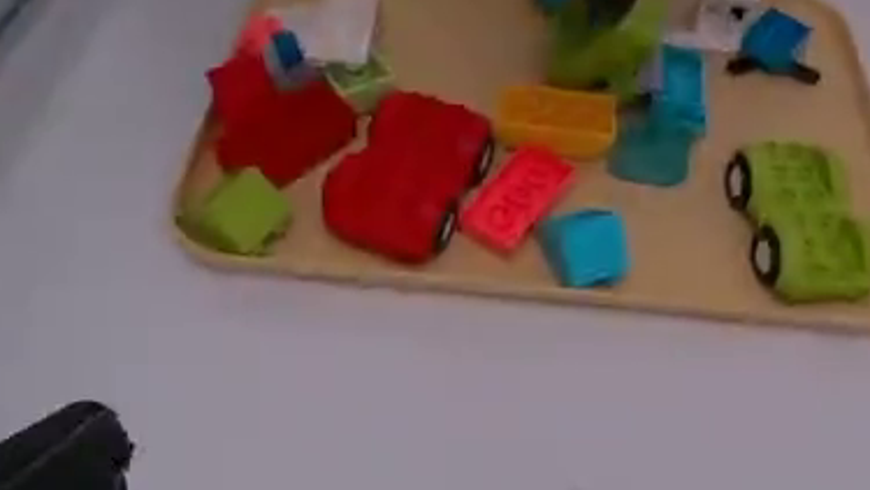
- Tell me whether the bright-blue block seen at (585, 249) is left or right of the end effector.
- right
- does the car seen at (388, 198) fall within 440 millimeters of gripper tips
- yes
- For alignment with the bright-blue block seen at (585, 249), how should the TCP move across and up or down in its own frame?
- right 10 millimeters, down 171 millimeters
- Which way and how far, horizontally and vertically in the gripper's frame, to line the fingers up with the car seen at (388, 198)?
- left 82 millimeters, down 149 millimeters
